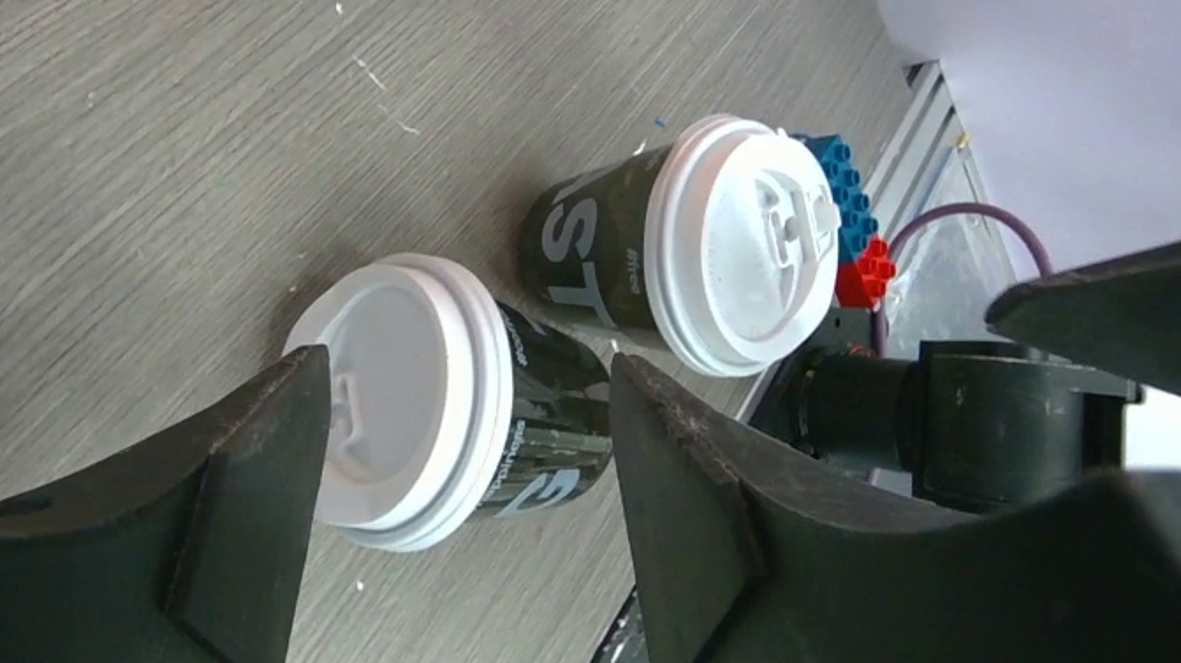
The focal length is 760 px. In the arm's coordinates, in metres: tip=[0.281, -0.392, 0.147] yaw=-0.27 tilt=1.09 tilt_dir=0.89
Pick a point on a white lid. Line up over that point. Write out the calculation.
White lid: pixel (741, 211)
Where the gripper would land: (234, 352)
Gap right in the image ≈ 0.133 m
Gap up in the image ≈ 0.046 m
Image right, in the arm's axes = (cos(yaw), sin(yaw)) = (cos(-0.27), sin(-0.27)) = (0.964, -0.267)
Image up, in the arm's axes = (-sin(yaw), cos(yaw)) = (0.267, 0.964)
Move = gap right × image right + gap up × image up = 0.133 × (0.964, -0.267) + 0.046 × (0.267, 0.964) = (0.140, 0.009) m
Target = tip + move = (0.281, -0.392) + (0.140, 0.009) = (0.421, -0.383) m
Distance to move = √(0.140² + 0.009²) = 0.140 m
Lined up before the move (within 0.02 m)? 0.140 ≥ 0.02, so no
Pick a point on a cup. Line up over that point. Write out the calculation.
Cup: pixel (680, 241)
Where the gripper would land: (234, 352)
Gap right in the image ≈ 0.108 m
Gap up in the image ≈ 0.035 m
Image right, in the arm's axes = (cos(yaw), sin(yaw)) = (cos(-0.27), sin(-0.27)) = (0.964, -0.267)
Image up, in the arm's axes = (-sin(yaw), cos(yaw)) = (0.267, 0.964)
Move = gap right × image right + gap up × image up = 0.108 × (0.964, -0.267) + 0.035 × (0.267, 0.964) = (0.113, 0.005) m
Target = tip + move = (0.281, -0.392) + (0.113, 0.005) = (0.394, -0.387) m
Distance to move = √(0.113² + 0.005²) = 0.113 m
Lined up before the move (within 0.02 m)? 0.113 ≥ 0.02, so no
